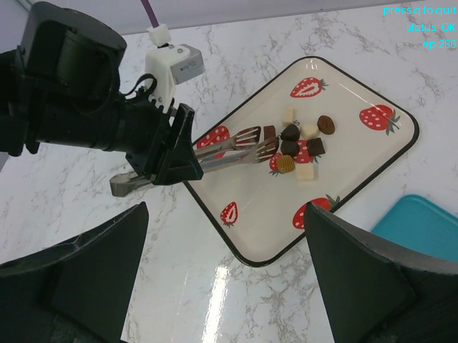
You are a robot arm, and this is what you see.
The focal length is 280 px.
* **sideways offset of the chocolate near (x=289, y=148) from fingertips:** 0.109 m to the right.
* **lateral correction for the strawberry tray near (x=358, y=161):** 0.212 m to the right.
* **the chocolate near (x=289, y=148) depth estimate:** 0.477 m.
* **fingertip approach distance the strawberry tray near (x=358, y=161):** 0.219 m.
